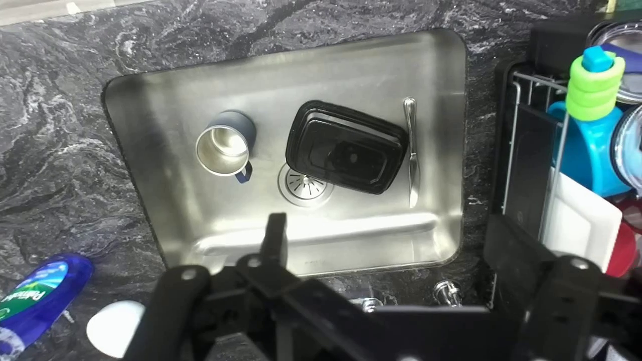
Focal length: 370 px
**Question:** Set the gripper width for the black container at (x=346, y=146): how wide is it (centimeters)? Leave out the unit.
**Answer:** 14.4

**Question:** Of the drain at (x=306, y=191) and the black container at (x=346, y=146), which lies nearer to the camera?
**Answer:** black container

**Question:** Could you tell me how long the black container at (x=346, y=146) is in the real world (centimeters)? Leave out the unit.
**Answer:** 21.9

